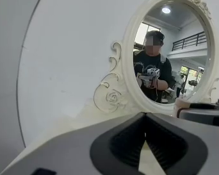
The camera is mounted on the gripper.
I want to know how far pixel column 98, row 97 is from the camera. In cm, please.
43.5 cm
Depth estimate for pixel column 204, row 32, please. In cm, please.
30.9 cm
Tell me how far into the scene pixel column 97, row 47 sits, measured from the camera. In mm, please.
422 mm
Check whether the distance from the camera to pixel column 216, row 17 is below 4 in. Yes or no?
no
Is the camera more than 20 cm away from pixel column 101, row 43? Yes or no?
yes
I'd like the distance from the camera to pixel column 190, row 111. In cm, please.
12.7 cm
